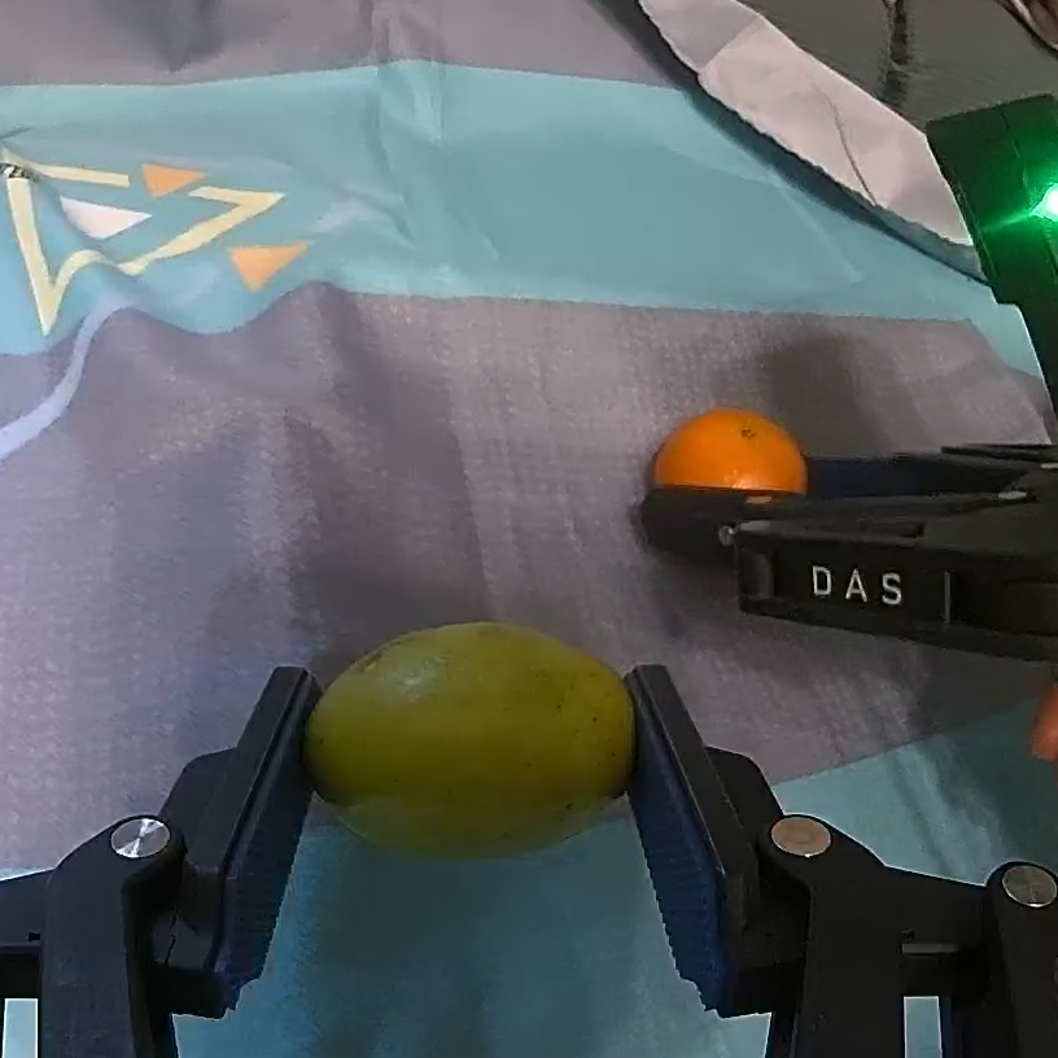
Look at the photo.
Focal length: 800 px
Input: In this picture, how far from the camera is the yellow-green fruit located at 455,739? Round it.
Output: 10 centimetres.
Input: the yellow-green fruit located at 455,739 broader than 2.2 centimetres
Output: Yes.
